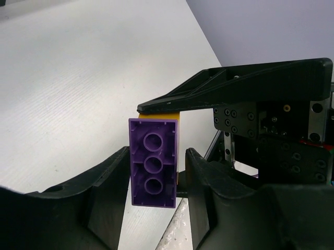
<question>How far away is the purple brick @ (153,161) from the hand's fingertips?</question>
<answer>0.9 cm</answer>
